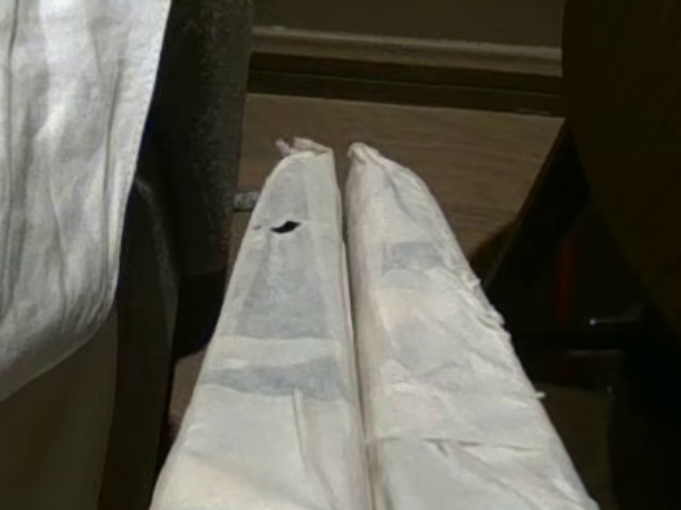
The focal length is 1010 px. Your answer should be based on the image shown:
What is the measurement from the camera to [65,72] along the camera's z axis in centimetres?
23.0

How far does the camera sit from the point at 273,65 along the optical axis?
87.5cm

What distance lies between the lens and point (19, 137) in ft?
0.709

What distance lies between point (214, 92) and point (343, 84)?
0.394 meters

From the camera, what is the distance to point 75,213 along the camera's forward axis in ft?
0.752

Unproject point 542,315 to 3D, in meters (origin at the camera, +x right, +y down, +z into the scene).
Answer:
(0.154, 0.045, 0.802)

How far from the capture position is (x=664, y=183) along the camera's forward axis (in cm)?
32.2

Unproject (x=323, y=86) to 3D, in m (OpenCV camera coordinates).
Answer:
(-0.016, -0.152, 0.898)

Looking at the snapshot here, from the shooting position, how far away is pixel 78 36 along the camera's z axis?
0.764 feet

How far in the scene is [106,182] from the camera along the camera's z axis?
0.769 feet

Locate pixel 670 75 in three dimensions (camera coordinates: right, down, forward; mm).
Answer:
(96, -53, 304)

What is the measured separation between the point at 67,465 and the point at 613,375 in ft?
1.778

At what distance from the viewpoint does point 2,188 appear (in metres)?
0.206

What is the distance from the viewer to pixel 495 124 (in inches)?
35.07
